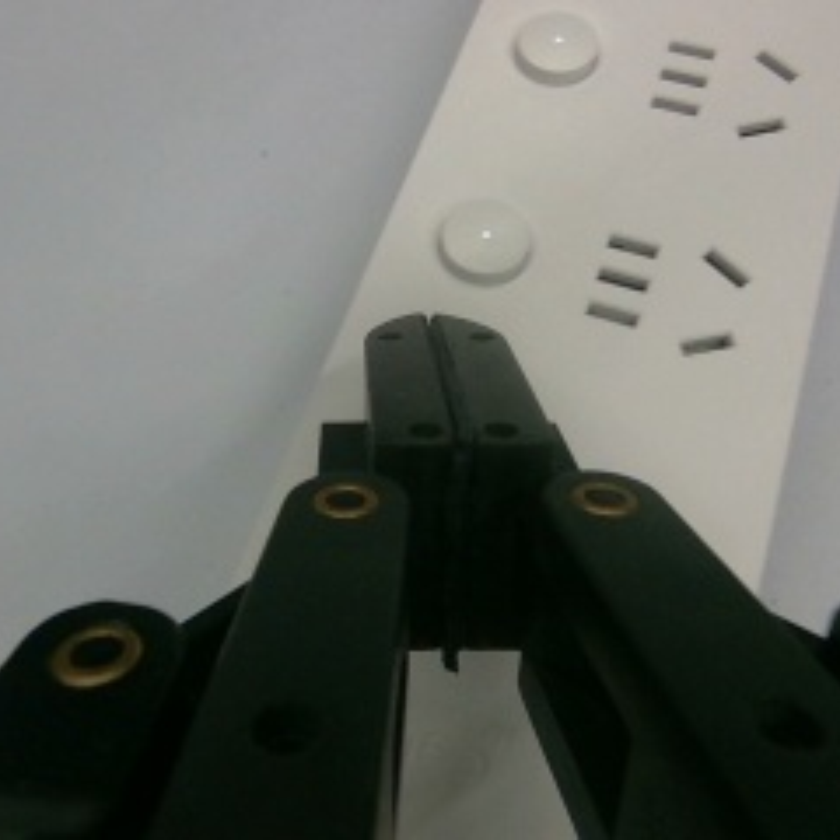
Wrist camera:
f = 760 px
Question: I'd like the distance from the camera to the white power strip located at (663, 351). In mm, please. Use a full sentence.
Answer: The white power strip located at (663, 351) lies at roughly 117 mm from the camera.

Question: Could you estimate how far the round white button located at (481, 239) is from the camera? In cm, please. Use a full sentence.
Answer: The distance from the camera to the round white button located at (481, 239) is 12.5 cm.

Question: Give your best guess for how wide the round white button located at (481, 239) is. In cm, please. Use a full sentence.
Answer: In reality, the round white button located at (481, 239) is 1.5 cm wide.

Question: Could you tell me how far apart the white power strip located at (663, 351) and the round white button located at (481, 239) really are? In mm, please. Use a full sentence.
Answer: From the white power strip located at (663, 351) to the round white button located at (481, 239) it is 34 mm.

